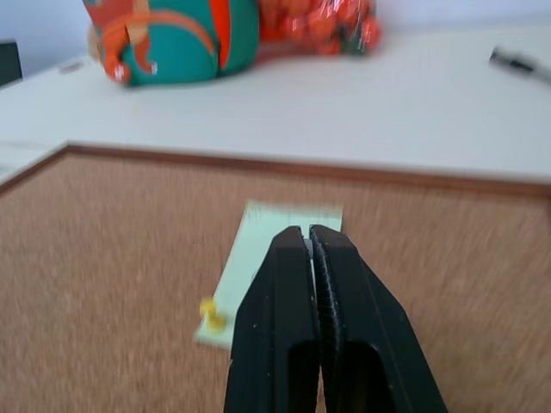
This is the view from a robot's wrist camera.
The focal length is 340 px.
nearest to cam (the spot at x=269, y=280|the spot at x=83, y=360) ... spot at x=269, y=280
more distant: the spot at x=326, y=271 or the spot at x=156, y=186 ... spot at x=156, y=186
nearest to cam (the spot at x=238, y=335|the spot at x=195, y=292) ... spot at x=238, y=335
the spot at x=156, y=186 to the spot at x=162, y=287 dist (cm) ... 9.9
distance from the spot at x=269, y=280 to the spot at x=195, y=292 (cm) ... 9.4
